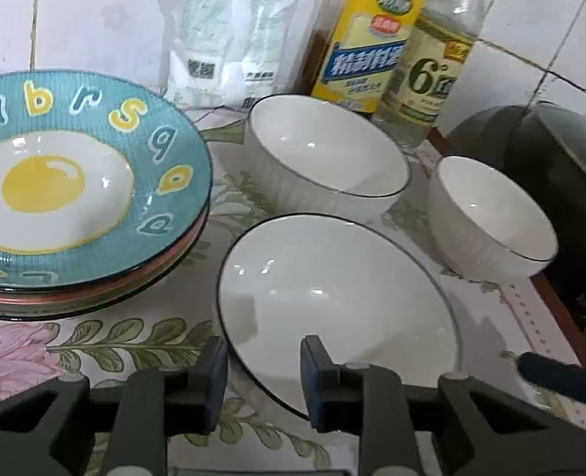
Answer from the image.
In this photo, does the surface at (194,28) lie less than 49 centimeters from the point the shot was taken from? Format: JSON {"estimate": true}
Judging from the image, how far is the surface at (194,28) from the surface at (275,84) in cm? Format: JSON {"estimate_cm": 11.6}
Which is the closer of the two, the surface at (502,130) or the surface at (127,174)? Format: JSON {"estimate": "surface at (127,174)"}
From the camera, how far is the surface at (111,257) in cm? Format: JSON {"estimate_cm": 21.4}
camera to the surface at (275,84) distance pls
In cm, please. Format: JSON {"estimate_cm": 43.0}
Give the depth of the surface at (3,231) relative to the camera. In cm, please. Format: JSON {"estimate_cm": 20.7}
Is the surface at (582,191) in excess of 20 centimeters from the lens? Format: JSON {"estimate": true}
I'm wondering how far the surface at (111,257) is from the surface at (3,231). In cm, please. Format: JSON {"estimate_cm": 6.5}
